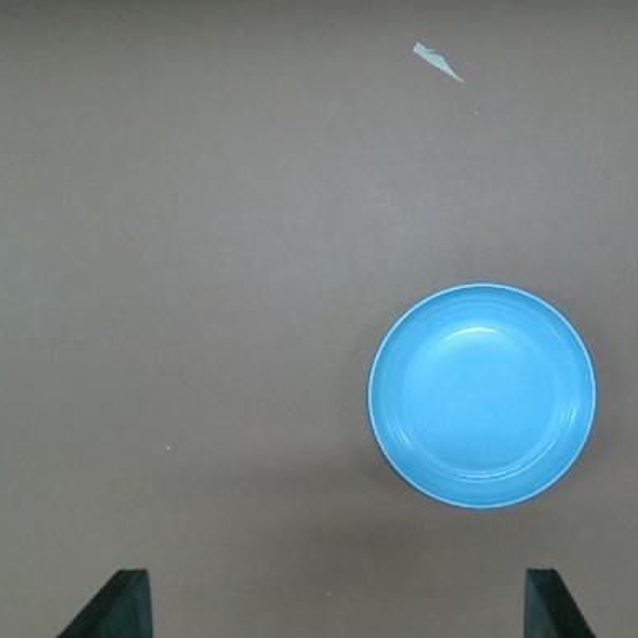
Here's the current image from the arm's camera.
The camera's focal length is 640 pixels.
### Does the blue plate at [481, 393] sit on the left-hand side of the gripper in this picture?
no

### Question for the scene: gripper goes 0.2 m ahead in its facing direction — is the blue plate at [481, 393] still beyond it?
yes

